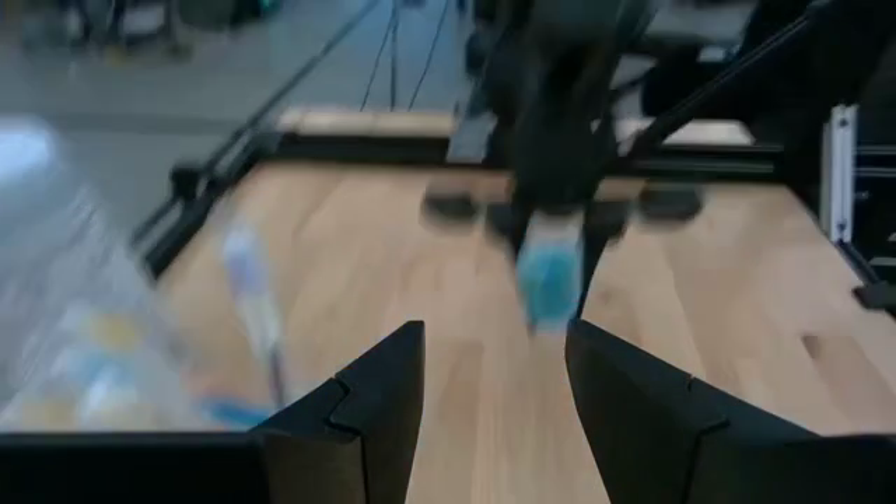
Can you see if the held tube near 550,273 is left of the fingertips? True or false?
false
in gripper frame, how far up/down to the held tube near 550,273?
down: 5.1 cm
